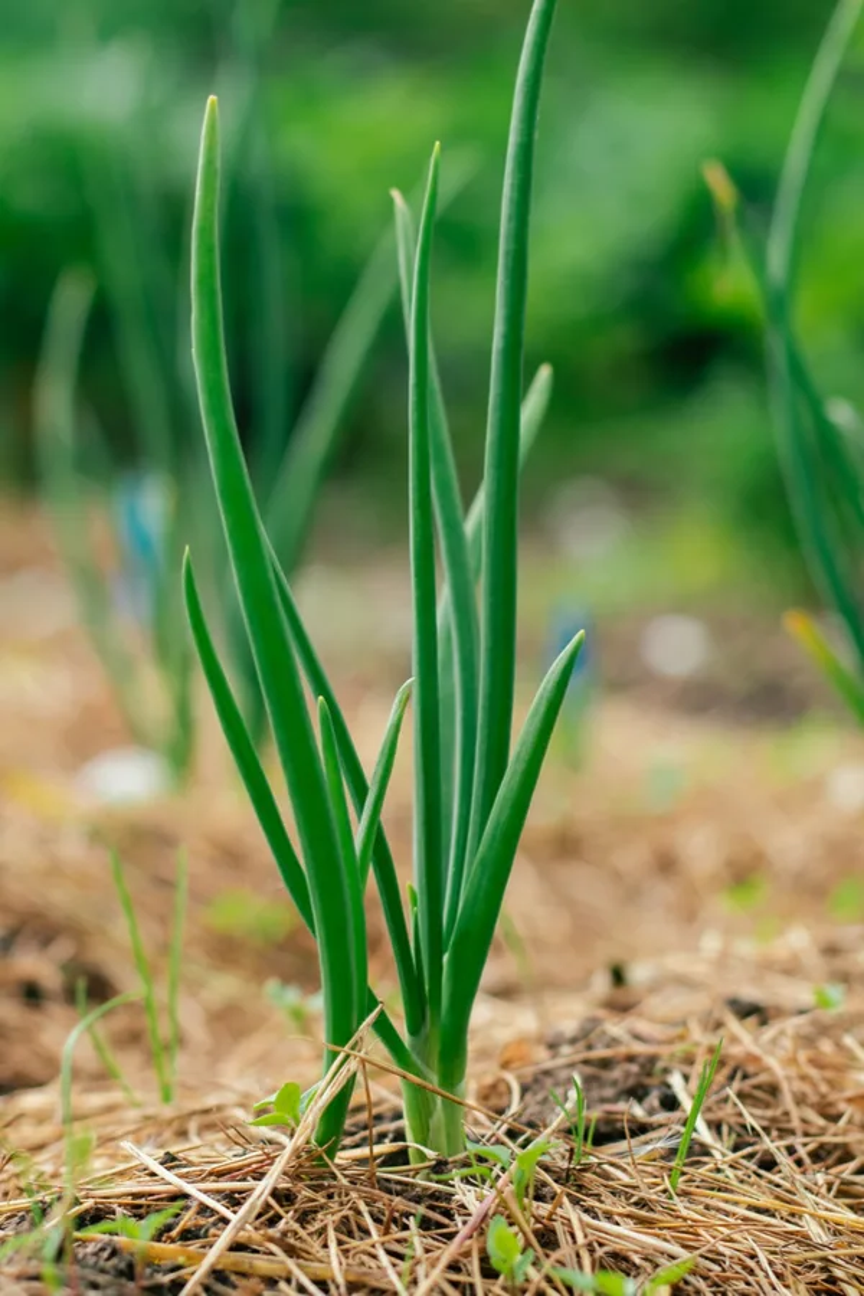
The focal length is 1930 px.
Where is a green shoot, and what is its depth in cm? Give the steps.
Pixel: (149, 981)
Edge pixels: (114, 851), (169, 1102)
Size in the image = √((169 - 114)² + (1102 - 851)²) = 257 px
Real size ≈ 6.5 cm
Distance = focal length × real size / size in the image = 1930 × 6.5 / 257 = 48.8 cm
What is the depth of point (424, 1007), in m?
0.445
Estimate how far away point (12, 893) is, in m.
0.667
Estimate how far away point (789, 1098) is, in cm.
48.1
